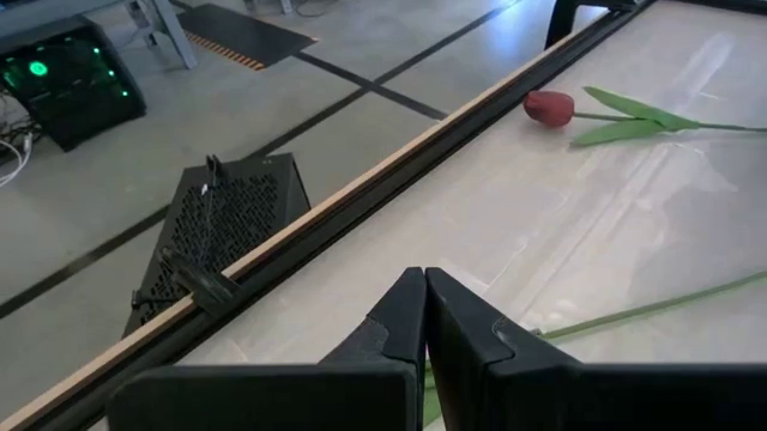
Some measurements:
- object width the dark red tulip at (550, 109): 5 centimeters
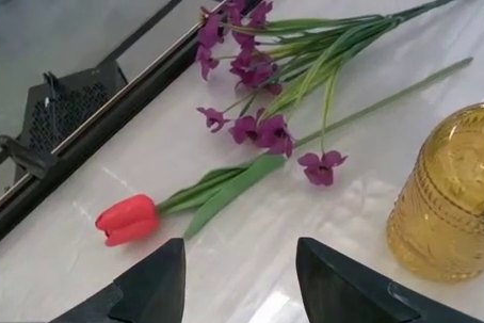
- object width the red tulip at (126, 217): 3 centimeters
